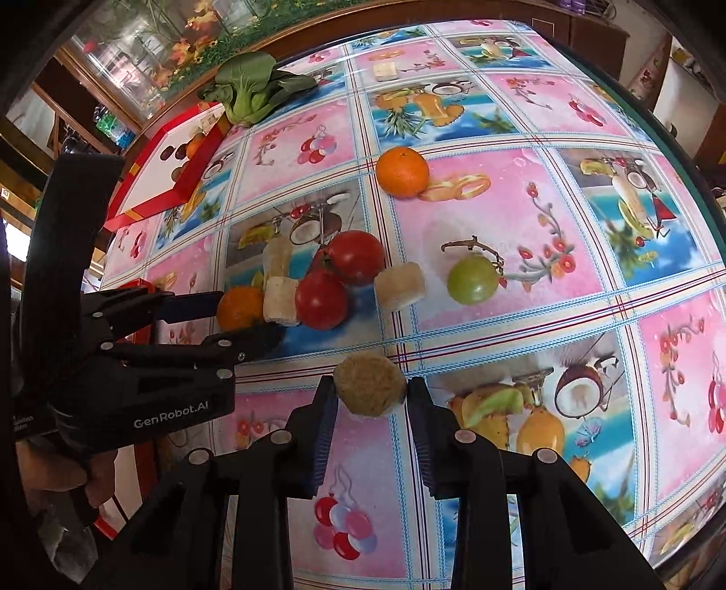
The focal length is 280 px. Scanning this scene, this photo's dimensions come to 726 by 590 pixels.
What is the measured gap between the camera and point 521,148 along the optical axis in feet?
0.56

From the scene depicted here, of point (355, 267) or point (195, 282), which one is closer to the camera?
point (355, 267)

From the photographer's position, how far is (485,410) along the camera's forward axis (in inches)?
5.18

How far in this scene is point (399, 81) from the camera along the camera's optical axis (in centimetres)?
24.0

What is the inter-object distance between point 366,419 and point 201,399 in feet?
0.29

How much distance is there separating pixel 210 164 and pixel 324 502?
39.0 centimetres

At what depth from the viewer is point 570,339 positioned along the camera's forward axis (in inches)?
5.06

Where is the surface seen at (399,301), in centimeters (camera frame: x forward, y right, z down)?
(14.4, 1.5, -0.6)

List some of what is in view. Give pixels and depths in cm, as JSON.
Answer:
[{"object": "beige cylinder chunk", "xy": [370, 385], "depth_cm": 10.5}]

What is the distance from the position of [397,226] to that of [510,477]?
0.16 meters

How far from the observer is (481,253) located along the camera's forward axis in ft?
0.52

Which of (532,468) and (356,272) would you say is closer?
(532,468)

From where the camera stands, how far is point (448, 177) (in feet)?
0.59

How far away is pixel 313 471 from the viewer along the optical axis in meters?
0.07

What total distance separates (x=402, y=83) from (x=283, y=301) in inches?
11.01

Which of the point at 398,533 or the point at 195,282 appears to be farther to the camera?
the point at 195,282

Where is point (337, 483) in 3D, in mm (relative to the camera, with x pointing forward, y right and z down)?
(139, -19, 98)

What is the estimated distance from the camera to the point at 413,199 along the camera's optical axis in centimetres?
18.1
